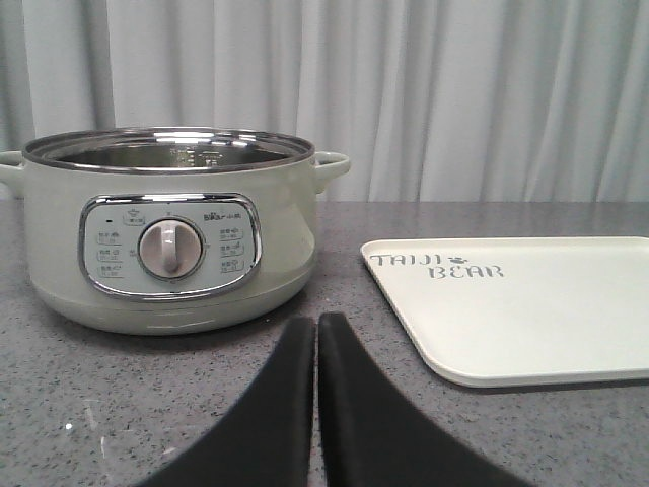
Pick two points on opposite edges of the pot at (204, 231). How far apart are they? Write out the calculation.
Actual span ~ 22.5 cm
Opposite edges: (25, 231), (315, 231)
Apparent span = 315 - 25 = 290 px
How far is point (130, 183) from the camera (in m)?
0.328
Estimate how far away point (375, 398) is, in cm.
8.0
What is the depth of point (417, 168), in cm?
82.3
